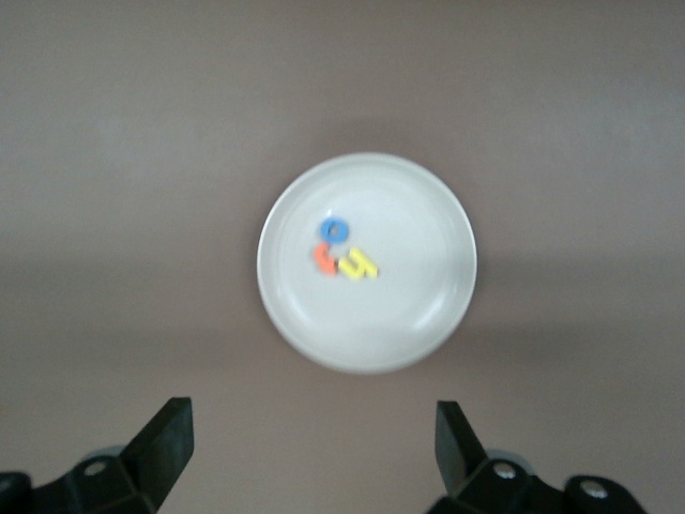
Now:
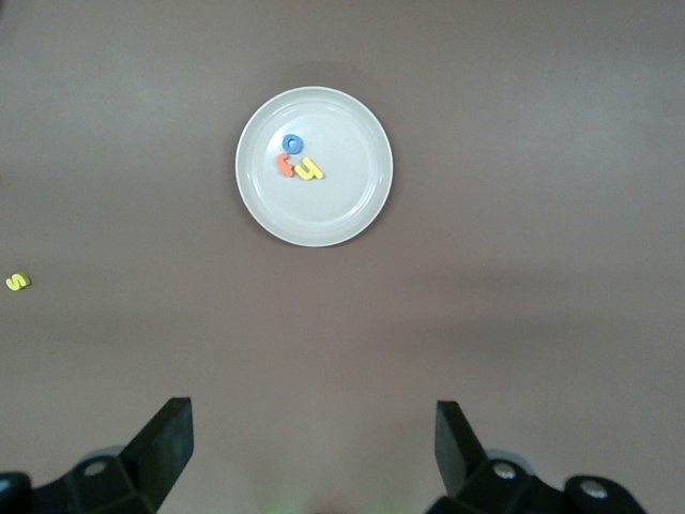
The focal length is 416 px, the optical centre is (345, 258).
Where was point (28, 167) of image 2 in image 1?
out of view
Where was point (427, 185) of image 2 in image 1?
[523, 279]
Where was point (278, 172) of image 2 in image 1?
[316, 270]
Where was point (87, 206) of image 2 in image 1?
[65, 318]
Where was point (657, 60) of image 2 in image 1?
out of view
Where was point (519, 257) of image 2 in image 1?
[658, 373]
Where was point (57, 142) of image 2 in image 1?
[25, 238]
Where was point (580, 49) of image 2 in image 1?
out of view
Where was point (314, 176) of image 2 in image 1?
[365, 272]
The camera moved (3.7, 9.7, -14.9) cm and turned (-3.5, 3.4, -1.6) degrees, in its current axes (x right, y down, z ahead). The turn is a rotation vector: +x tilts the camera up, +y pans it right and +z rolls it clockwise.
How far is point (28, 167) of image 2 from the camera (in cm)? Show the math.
In image 1: out of view, so can't triangulate
Depth: about 53.7 cm
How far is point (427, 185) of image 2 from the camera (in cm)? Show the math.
In image 1: (523, 279)
Lens distortion: small
Corrected for the turn = (523, 279) rotated by (3.5, -3.4, 1.6) degrees = (494, 258)
Parallax in y = 258 - 185 = 73 px
Pixels from centre = 258 - 258 = 0 px
Depth = (focal length * move down - pixels from centre * move ahead) / parallax = (416 * 9.7 - 0 * (-14.9)) / 73 = (4035.2 - 0) / 73 = 4035.2 / 73 = 55.3 cm
